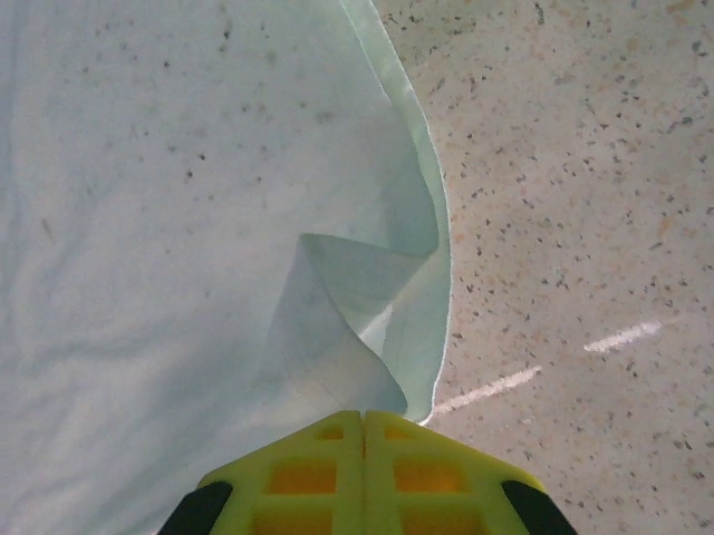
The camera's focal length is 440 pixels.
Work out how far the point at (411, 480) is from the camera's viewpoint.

Close to 2.8 in.

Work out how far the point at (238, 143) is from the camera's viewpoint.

Close to 8.1 in.

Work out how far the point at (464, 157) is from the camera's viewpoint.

Close to 7.1 in.

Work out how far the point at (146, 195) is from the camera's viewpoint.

Close to 8.9 in.

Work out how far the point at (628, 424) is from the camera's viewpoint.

Close to 7.3 in.

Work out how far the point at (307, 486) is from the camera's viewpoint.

Close to 2.8 in.

